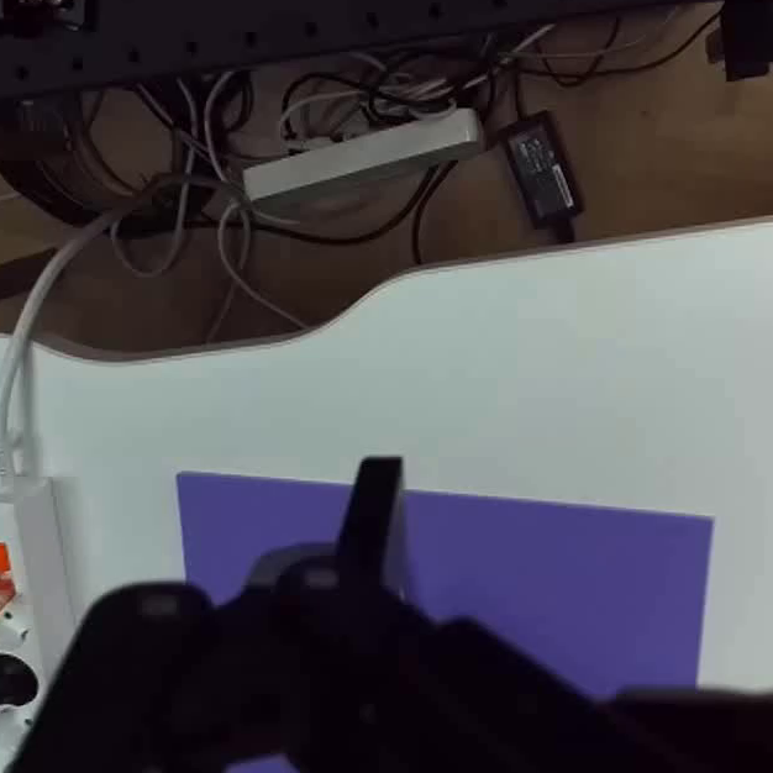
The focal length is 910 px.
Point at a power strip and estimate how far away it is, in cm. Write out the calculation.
Pixel: (409, 148)
Edge pixels: (249, 195), (482, 129)
Apparent size = √((482 - 249)² + (195 - 129)²) = 242 px
Physical size ≈ 32.3 cm
Depth = focal length · physical size / apparent size = 910 · 32.3 / 242 = 121.5 cm
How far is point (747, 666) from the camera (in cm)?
55.1
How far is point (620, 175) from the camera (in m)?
1.194
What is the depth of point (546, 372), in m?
0.508
